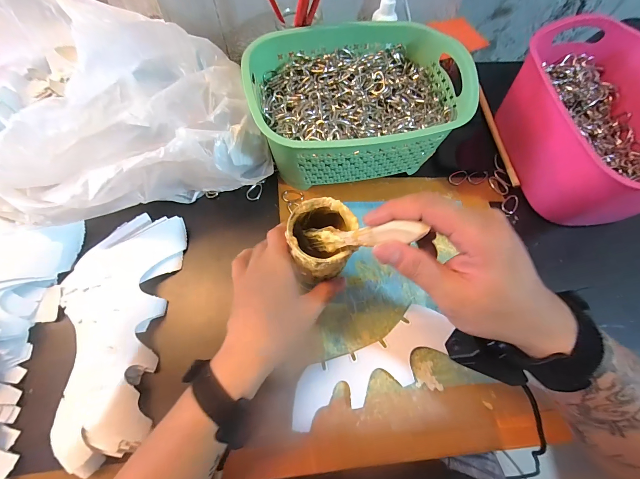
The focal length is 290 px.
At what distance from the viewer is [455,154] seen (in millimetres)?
593

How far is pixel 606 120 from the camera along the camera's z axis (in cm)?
45.0

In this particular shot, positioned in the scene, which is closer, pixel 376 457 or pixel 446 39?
pixel 376 457

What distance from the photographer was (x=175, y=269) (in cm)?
36.8

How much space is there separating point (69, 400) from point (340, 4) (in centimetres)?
62.9

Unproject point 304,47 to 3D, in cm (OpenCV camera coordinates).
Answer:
(-2.1, -26.8, 40.8)

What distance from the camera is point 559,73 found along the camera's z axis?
0.447m

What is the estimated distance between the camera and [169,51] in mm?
366

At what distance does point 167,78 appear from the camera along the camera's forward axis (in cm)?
37.7

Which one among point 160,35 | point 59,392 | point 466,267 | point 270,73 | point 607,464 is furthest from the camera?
point 270,73

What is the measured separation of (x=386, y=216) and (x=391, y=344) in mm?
200

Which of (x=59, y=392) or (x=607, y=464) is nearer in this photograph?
(x=607, y=464)

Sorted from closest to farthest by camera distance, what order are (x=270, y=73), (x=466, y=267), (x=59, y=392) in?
(x=466, y=267), (x=59, y=392), (x=270, y=73)

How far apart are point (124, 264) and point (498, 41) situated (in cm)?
87.4

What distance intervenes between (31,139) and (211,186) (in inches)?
6.73

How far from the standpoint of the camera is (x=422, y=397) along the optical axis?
0.330 metres

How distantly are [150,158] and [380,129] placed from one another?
0.260 metres

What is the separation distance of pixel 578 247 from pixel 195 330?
0.545 meters

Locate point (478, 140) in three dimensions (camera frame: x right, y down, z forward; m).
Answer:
(0.293, -0.184, 0.544)

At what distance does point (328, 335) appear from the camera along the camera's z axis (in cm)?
34.9

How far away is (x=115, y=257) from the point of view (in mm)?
345

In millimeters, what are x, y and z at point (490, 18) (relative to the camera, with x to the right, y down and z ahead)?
(364, -473, 628)

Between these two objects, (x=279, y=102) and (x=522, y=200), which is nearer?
(x=279, y=102)
